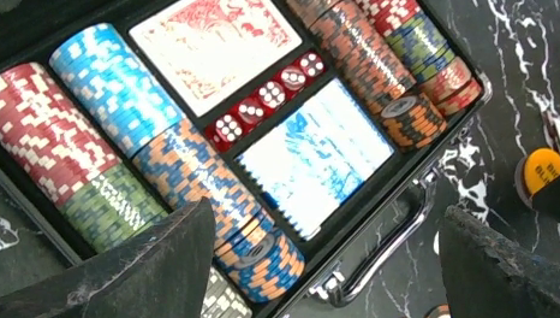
greater camera distance (pixel 166,128, pixel 456,146) - pixel 456,146
line length pixel 166,128 to pixel 456,131 - 20.2 cm
greater camera distance (pixel 502,151, pixel 150,69) - pixel 502,151
